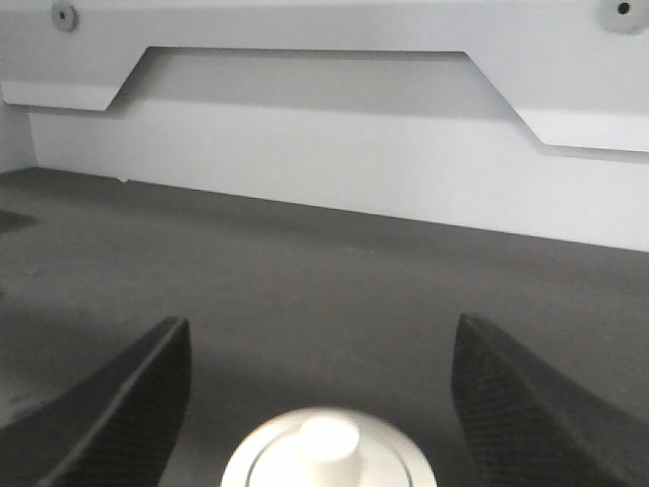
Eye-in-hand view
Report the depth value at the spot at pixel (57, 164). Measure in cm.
Roughly 104.0cm from the viewpoint.
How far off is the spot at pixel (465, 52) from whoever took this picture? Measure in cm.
The camera is 63.5cm from the spot at pixel (465, 52).
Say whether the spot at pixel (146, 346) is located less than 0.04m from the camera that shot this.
no
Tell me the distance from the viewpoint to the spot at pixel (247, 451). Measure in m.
0.207m from the camera.
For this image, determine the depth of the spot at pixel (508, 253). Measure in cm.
The depth is 63.7cm.
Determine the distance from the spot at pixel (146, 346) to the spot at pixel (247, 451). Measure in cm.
It comes to 12.9cm.
